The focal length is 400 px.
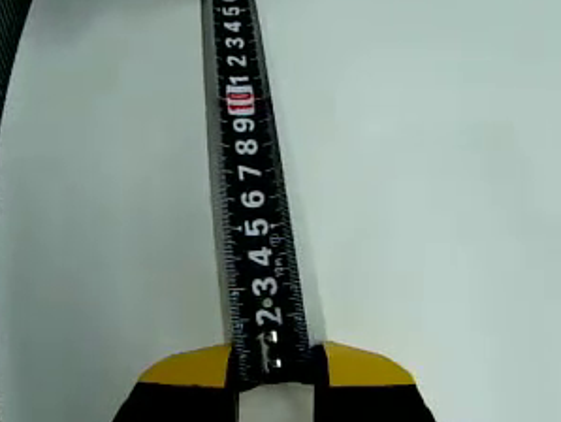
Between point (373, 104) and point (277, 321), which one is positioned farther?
point (373, 104)

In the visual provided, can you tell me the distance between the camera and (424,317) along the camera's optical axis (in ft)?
0.454

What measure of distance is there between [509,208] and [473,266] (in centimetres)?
3.0

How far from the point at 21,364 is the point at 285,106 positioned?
0.529ft

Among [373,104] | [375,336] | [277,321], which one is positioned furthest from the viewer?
[373,104]

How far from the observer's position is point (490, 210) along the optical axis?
146 mm

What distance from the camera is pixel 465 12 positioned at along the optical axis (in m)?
0.170

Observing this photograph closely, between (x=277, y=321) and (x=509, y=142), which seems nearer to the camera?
(x=277, y=321)

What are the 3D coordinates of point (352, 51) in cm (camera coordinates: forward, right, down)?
(16.6, 3.3, -7.0)

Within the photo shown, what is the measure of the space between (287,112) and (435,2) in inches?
3.98

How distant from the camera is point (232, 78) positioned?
0.148 m

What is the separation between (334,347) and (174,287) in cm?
6.6

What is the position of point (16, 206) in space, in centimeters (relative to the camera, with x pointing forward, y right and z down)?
(15.4, -12.1, 0.3)

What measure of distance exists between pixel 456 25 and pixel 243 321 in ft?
0.545

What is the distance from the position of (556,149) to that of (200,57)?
171 millimetres

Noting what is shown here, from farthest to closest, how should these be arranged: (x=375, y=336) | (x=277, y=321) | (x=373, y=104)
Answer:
(x=373, y=104)
(x=375, y=336)
(x=277, y=321)

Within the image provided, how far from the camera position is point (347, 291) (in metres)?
0.142

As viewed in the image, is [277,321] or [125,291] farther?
[125,291]

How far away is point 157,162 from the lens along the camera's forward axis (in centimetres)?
15.7

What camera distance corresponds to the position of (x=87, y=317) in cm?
14.2

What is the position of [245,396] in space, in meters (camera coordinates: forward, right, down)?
(0.133, -0.012, 0.068)

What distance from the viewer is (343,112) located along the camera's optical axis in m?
0.159

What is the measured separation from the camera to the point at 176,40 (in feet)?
0.563
